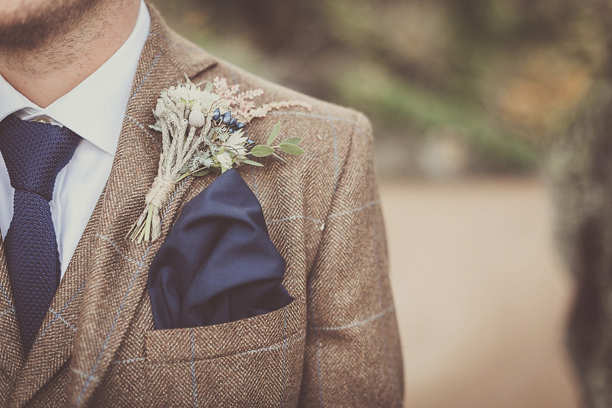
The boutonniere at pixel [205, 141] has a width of 6.8 cm.
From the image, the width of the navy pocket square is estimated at 9.4 cm.
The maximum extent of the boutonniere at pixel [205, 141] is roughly 13.3 cm.
